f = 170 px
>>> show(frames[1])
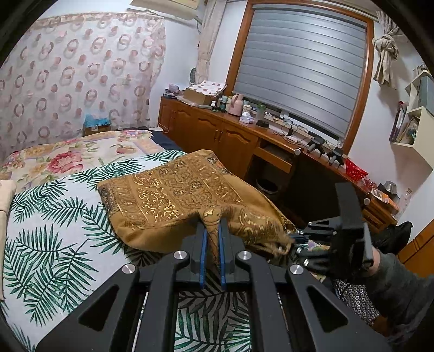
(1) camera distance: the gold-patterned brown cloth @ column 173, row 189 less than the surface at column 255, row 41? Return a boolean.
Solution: true
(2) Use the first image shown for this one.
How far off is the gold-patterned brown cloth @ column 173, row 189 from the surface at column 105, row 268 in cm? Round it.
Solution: 20 cm
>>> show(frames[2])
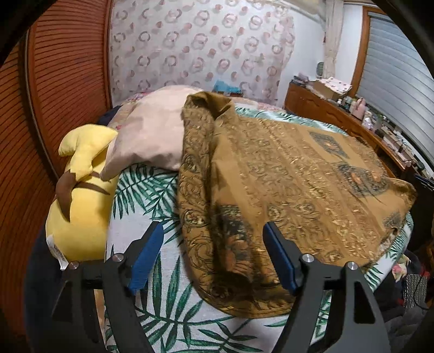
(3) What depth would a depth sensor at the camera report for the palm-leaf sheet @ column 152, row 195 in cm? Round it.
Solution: 17 cm
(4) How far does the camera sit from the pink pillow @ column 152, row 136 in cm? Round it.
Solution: 20 cm
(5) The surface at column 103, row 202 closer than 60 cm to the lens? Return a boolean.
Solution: true
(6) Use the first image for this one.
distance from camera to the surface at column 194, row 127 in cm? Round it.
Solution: 166 cm
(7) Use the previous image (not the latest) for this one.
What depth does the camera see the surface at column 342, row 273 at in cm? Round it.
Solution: 15 cm
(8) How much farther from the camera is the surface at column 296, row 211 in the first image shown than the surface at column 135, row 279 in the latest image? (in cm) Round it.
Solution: 72 cm
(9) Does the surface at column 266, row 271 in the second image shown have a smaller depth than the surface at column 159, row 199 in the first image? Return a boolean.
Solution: true
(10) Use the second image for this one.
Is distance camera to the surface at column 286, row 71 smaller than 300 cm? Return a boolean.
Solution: true
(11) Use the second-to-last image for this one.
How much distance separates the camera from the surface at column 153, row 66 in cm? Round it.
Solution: 156 cm
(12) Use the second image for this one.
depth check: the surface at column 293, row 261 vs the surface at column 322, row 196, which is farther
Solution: the surface at column 322, row 196
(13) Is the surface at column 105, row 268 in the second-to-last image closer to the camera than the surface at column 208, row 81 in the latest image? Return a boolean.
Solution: true
